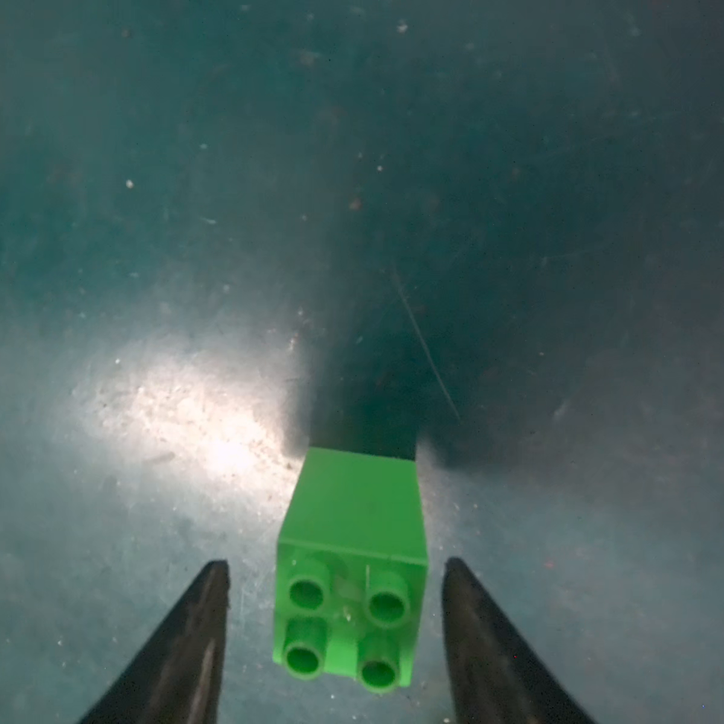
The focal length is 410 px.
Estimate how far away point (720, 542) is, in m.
0.115
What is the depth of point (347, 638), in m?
0.087
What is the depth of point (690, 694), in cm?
12.8
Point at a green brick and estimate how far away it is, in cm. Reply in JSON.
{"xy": [352, 501], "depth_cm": 9.6}
